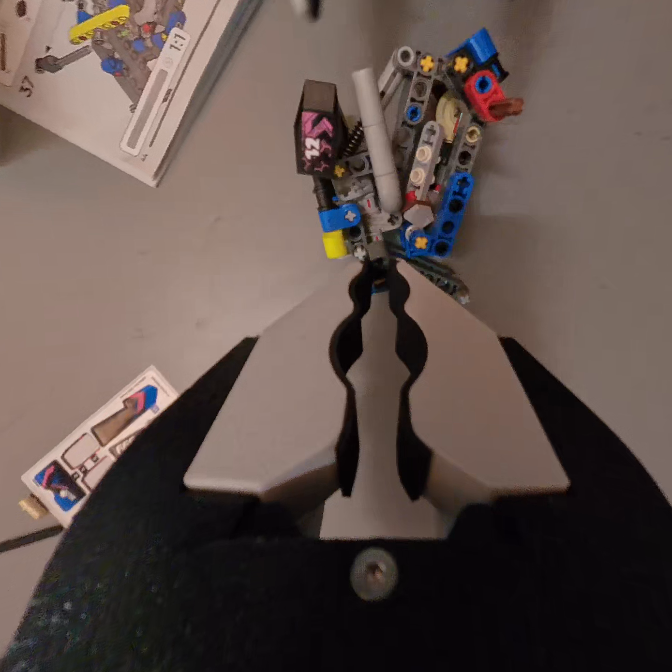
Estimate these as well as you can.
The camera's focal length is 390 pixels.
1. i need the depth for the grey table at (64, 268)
Roughly 20.7 cm
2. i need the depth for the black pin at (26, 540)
Roughly 21.7 cm
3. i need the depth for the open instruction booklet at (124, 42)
Roughly 18.7 cm
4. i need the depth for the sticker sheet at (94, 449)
Roughly 21.4 cm
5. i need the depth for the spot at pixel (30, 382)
Roughly 21.3 cm
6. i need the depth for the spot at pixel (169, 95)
Roughly 18.9 cm
